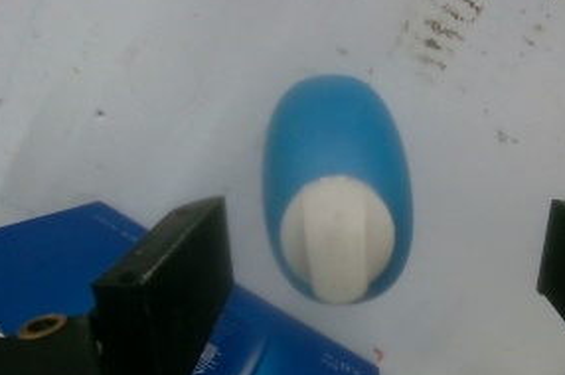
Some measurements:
Teleop here, how wide is the white cap @ [336, 229] so I can set the jaws, in centimetres? 3.2
